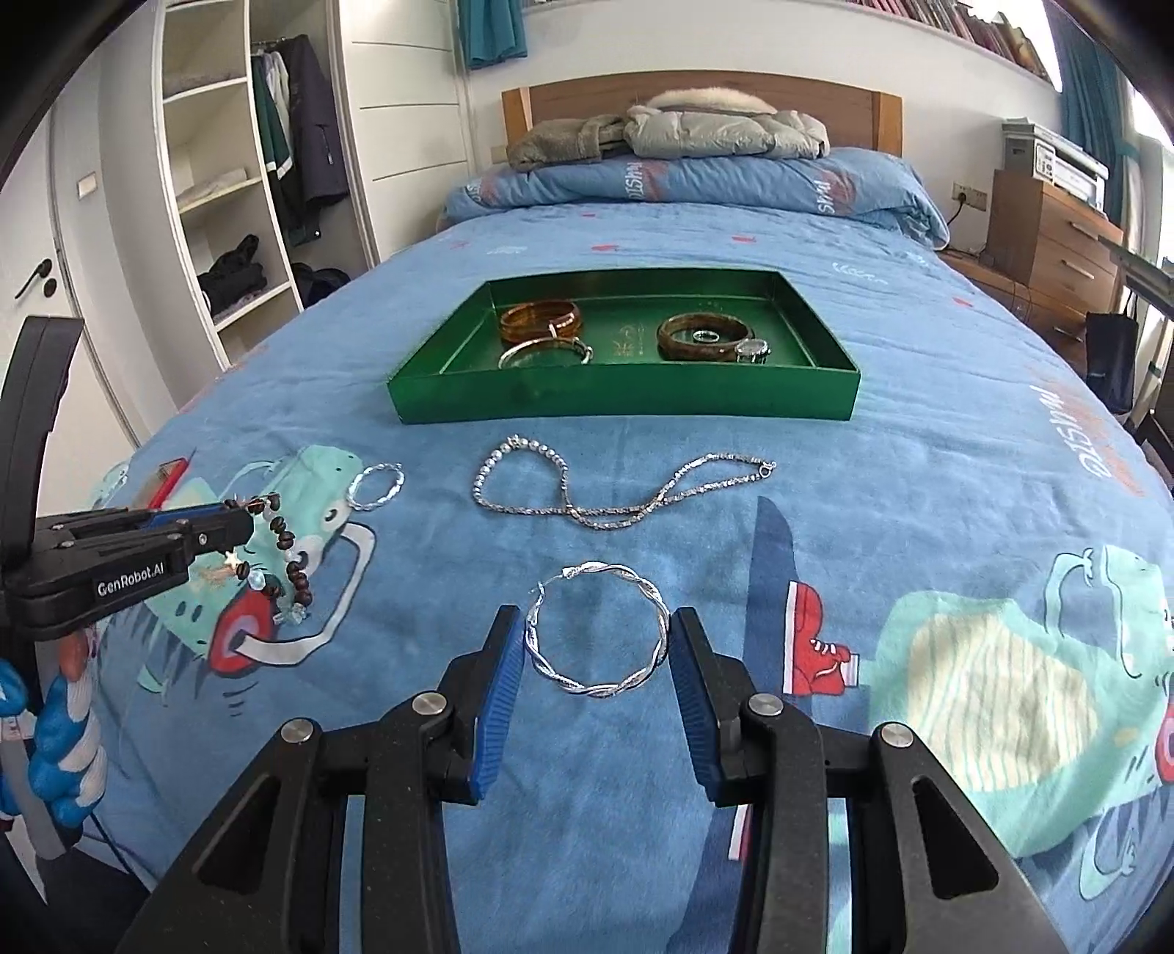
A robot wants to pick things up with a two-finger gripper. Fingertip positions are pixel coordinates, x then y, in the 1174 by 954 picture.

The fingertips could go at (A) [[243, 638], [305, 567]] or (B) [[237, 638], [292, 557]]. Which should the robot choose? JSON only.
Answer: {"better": "B", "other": "blocked"}

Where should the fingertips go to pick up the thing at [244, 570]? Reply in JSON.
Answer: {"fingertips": [[264, 569], [268, 638]]}

